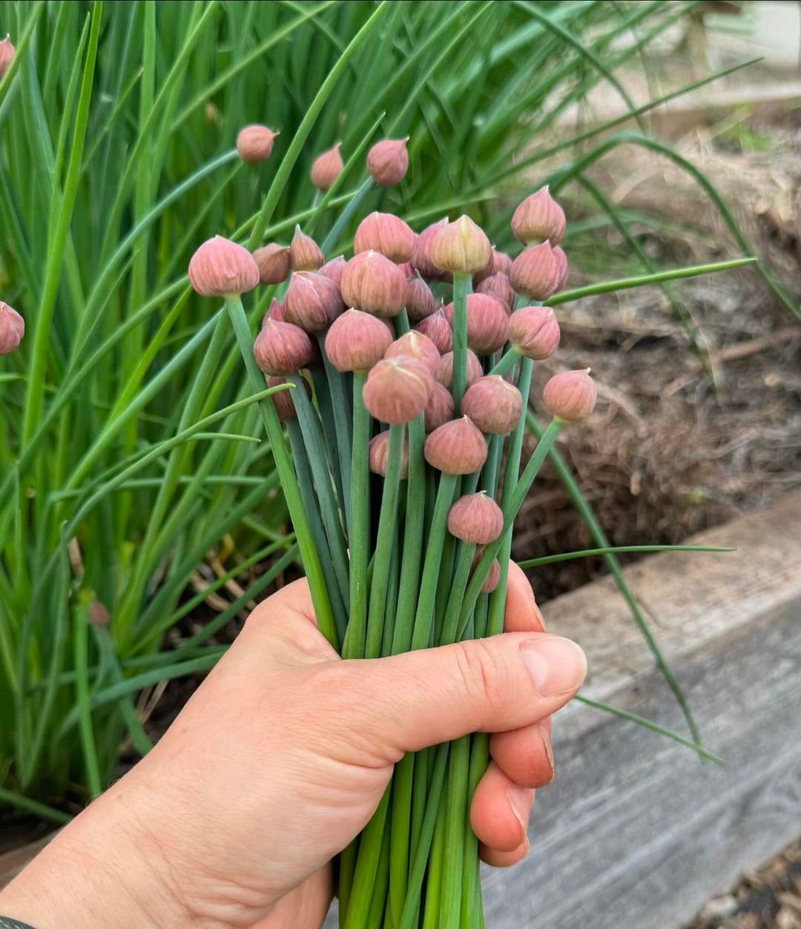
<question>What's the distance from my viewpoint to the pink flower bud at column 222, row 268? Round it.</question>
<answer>0.33 m</answer>
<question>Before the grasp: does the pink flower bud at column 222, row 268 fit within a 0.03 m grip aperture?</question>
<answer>yes</answer>
